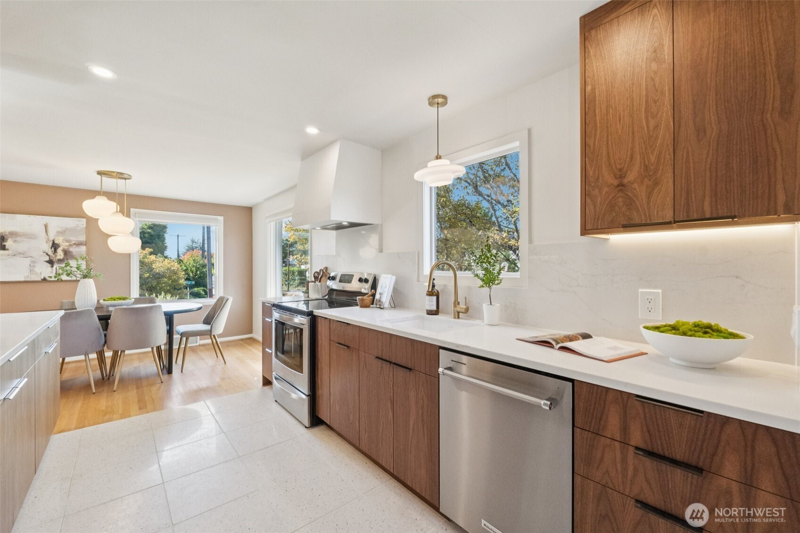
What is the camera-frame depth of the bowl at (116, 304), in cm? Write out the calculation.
Edges: (99, 302), (133, 301)
True span across the line of sight ≈ 38.7 cm
Span in pixels = √((133 - 99)² + (302 - 301)²) = 34 px
Focal length ≈ 330 px
Distance = focal length · true span / span in pixels = 330 · 38.7 / 34 = 375.6 cm
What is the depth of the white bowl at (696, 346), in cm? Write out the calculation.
Edges: (640, 331), (749, 346)
True span across the line of sight ≈ 37.8 cm
Span in pixels = √((749 - 640)² + (346 - 331)²) = 110 px
Distance = focal length · true span / span in pixels = 330 · 37.8 / 110 = 113.4 cm
